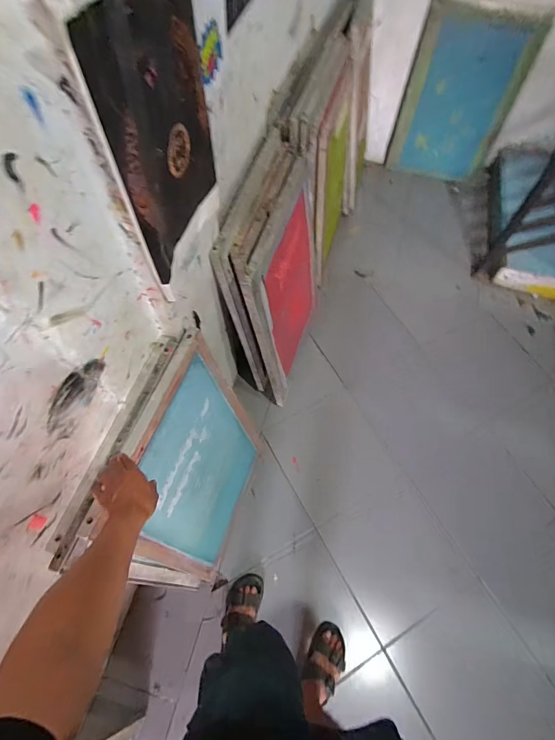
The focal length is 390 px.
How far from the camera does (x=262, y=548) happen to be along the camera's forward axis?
1.385 m

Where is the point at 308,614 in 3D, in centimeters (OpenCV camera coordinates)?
(10.1, 80.6, 129.7)

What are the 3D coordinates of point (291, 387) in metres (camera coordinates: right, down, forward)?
(0.058, 0.072, 1.626)

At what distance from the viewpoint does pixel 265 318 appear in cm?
112.1

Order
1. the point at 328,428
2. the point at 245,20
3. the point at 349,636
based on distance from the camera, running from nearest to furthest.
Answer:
the point at 245,20 < the point at 349,636 < the point at 328,428

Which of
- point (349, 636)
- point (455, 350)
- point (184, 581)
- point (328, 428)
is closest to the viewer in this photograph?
point (184, 581)

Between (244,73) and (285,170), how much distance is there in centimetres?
26.7

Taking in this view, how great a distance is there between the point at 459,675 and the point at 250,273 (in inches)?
60.56

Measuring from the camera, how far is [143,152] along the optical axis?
1.825ft

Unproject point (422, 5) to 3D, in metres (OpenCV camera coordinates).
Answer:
(0.703, -1.767, 1.902)

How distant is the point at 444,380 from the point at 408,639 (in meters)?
1.180

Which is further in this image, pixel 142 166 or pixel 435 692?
pixel 435 692

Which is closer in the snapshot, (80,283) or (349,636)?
(80,283)

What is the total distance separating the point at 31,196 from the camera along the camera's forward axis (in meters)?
0.452

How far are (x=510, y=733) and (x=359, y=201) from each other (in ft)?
7.592

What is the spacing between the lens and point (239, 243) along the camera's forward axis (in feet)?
3.388

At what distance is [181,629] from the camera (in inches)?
50.35

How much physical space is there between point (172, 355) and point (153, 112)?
460 mm

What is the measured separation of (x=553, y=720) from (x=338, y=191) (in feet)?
7.112

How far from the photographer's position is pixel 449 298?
197.4cm

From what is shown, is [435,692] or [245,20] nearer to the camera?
[245,20]

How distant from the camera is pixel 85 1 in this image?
38.1 cm

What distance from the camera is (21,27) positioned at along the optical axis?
1.256 ft
